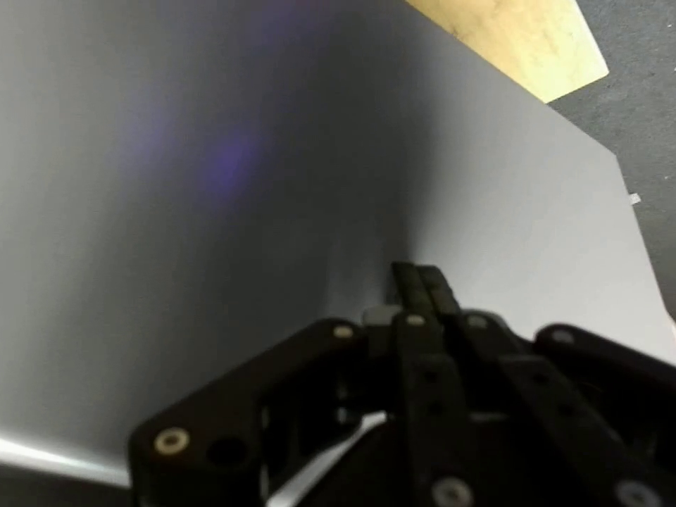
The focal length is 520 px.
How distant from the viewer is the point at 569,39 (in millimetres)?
660

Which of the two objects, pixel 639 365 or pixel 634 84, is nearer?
pixel 639 365

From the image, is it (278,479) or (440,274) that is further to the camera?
(440,274)

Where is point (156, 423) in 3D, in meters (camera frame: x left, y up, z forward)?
(0.034, -0.032, 0.094)

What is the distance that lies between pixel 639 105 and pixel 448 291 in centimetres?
190.5

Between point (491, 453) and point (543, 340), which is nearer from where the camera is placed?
point (491, 453)

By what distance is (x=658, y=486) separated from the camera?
0.07 metres

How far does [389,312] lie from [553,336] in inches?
1.63

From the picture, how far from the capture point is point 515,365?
0.11 m

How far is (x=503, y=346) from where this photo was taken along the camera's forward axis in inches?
4.81

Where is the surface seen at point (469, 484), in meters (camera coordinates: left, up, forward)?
(-0.018, -0.033, 0.074)

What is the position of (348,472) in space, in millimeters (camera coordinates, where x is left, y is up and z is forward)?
(-2, -37, 86)

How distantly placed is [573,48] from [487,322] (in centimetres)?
65.6

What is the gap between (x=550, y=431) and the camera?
0.282 ft

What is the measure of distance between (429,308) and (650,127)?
1.99m

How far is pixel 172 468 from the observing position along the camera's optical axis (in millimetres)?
84

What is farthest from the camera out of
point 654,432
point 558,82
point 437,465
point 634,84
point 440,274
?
point 634,84

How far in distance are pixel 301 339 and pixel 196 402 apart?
0.097 feet

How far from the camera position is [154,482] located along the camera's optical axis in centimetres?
8.1

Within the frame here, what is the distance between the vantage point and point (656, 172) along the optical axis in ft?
6.36

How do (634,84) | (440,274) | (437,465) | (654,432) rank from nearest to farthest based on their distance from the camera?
(437,465), (654,432), (440,274), (634,84)

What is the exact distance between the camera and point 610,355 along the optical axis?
0.12 meters

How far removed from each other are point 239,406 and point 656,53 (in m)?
1.90
